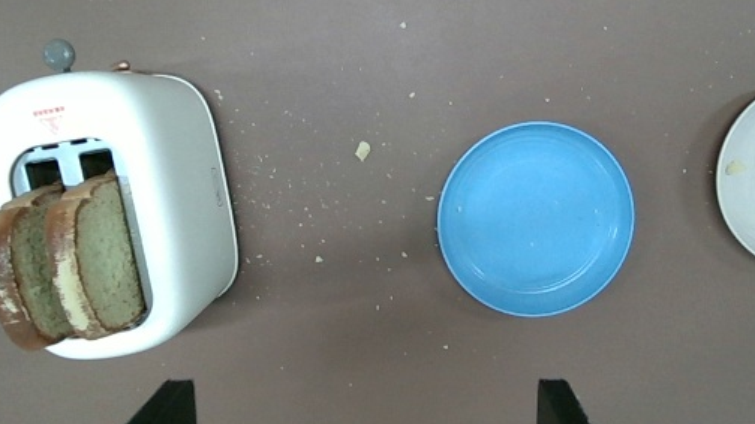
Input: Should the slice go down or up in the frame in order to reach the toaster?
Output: Up
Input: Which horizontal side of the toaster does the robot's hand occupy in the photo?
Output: Right
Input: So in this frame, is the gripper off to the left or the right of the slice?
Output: Right
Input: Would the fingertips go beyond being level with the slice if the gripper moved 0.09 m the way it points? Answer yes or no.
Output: No
